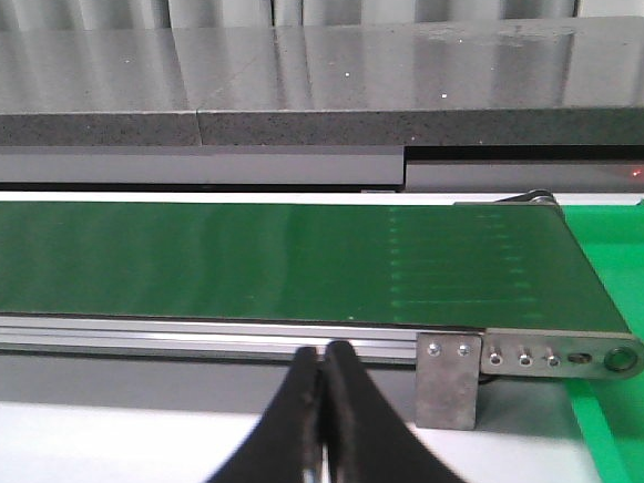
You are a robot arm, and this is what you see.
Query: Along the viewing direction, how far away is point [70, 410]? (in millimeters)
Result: It's about 350 millimeters away.
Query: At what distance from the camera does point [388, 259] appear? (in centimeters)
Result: It's about 34.8 centimeters away.
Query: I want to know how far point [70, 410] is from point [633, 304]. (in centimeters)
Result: Roughly 39.4 centimeters in a straight line.
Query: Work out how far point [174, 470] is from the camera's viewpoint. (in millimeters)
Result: It's about 306 millimeters away.
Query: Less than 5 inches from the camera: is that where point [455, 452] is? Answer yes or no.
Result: no
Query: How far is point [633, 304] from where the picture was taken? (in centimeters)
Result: 39.7 centimeters, roughly.
